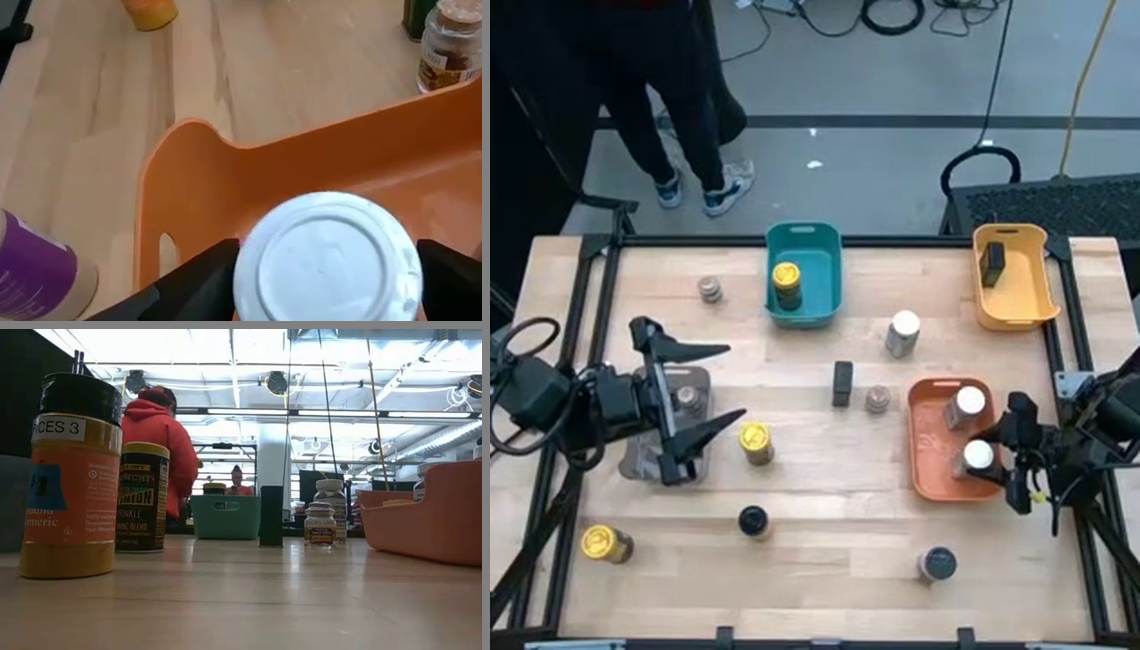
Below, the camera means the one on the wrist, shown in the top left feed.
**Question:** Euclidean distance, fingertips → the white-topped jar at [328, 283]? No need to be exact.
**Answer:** About 3 cm.

